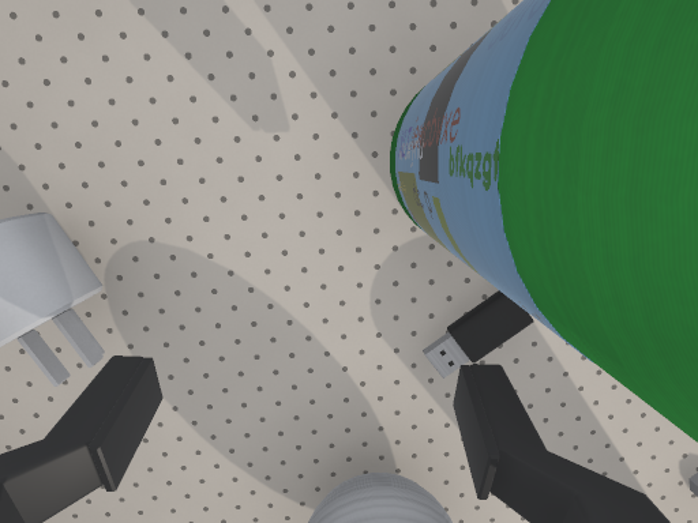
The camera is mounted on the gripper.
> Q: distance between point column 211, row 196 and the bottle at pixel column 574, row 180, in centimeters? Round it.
13
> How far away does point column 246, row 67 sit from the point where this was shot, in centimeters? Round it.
14
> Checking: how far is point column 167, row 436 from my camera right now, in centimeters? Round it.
17
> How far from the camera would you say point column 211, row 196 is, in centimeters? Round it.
15
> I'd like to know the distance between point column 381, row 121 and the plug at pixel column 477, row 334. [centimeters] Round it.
8
